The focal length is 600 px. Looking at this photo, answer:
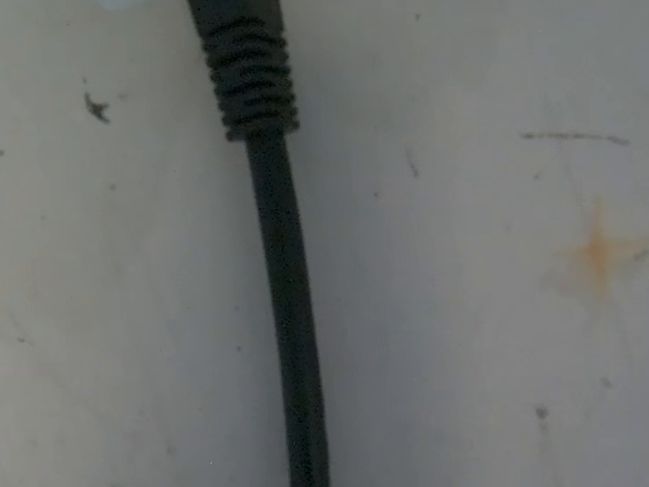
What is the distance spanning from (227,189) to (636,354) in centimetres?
7.0

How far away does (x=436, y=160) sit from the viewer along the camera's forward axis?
97 mm

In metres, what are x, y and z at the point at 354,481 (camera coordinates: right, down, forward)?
(0.005, 0.037, 0.096)

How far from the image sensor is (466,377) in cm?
9.7

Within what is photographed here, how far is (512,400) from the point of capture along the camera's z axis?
0.317 ft

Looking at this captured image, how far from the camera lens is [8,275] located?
9.5cm

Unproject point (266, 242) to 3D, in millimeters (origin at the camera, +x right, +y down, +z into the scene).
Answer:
(-9, 0, 91)

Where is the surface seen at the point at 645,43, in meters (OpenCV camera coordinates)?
(0.051, -0.029, 0.098)

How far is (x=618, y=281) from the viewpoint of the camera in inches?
3.83

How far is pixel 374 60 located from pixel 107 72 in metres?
0.043

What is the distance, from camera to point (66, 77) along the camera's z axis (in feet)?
0.315

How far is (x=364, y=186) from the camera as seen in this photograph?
0.097 metres

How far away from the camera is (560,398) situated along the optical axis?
9.7 cm

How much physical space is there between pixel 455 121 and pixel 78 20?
0.203 feet

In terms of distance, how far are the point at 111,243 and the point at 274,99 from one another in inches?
1.35

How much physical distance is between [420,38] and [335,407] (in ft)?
0.186

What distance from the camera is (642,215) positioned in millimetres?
97
